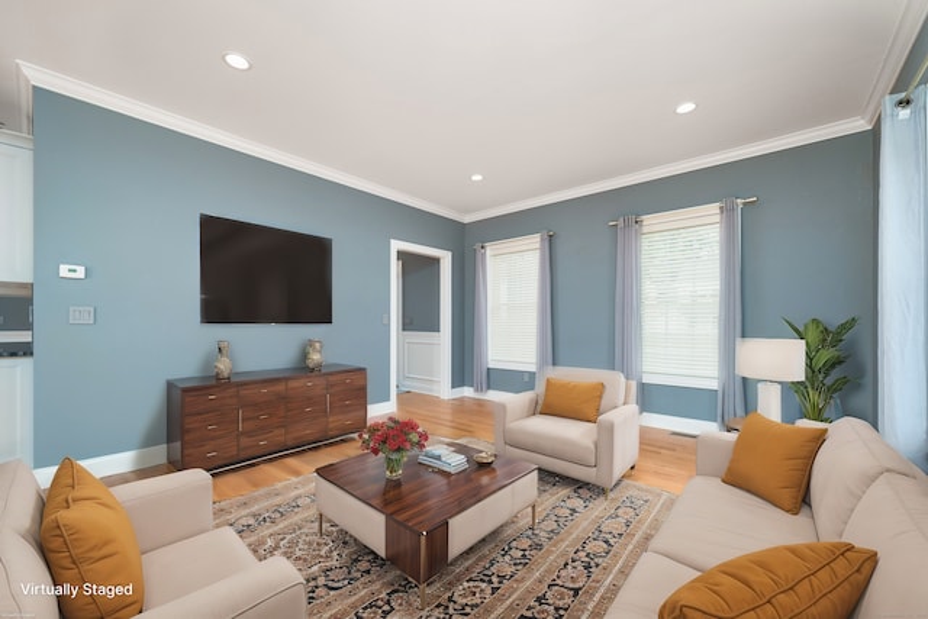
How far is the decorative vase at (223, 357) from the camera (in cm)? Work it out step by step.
Opposite edges: (223, 339), (223, 379)
Physical span ≈ 34.4 cm
Apparent span = 379 − 339 = 40 px
Focal length ≈ 380 px
Distance from the camera = focal length × physical span / apparent span = 380 × 34.4 / 40 = 326.8 cm
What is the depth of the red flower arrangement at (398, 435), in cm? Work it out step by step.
Opposite edges: (359, 438), (427, 433)
Physical span ≈ 36.1 cm
Apparent span = √((427 − 359)² + (438 − 433)²) = 68 px
Distance from the camera = focal length × physical span / apparent span = 380 × 36.1 / 68 = 201.7 cm
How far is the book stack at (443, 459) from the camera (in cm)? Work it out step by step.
Opposite edges: (421, 451), (468, 467)
Physical span ≈ 29.1 cm
Apparent span = √((468 − 421)² + (467 − 451)²) = 50 px
Distance from the camera = focal length × physical span / apparent span = 380 × 29.1 / 50 = 221.2 cm
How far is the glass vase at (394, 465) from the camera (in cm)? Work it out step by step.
Opposite edges: (395, 451), (395, 479)
Physical span ≈ 15.0 cm
Apparent span = 479 − 451 = 28 px
Distance from the camera = focal length × physical span / apparent span = 380 × 15.0 / 28 = 203.6 cm
